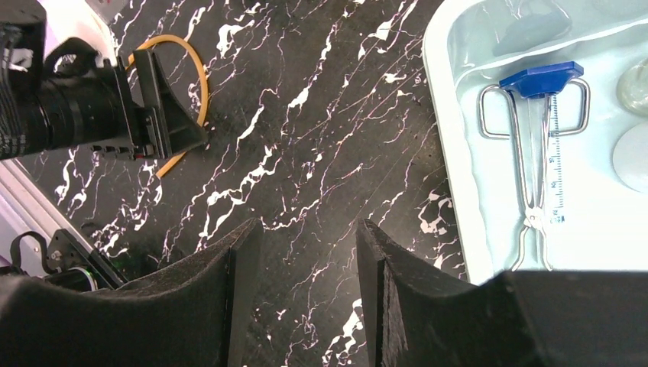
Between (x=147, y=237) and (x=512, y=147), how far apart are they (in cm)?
44.9

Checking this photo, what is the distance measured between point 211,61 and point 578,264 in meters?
0.434

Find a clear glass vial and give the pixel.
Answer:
(634, 84)

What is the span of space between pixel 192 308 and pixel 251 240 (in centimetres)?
5.7

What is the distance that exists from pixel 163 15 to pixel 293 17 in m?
0.186

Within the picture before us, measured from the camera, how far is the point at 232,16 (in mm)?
389

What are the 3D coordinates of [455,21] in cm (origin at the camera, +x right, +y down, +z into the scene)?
(7.0, -8.8, 17.6)

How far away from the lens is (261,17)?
0.377m

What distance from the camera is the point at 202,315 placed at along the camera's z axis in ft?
0.244

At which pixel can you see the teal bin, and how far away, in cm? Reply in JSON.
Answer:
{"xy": [451, 152], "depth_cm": 17.9}

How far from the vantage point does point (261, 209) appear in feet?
1.265

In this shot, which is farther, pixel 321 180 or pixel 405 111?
pixel 321 180

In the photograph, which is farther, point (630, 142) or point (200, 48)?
point (200, 48)

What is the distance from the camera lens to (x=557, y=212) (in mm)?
282

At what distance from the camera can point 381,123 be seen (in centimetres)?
33.6

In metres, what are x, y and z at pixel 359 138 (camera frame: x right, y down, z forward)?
(0.036, -0.050, 0.344)

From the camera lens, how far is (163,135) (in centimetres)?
31.1

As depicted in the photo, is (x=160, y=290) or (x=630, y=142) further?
(x=630, y=142)

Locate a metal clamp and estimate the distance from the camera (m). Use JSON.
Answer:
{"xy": [535, 217], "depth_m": 0.288}

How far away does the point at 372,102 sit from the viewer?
0.338 meters
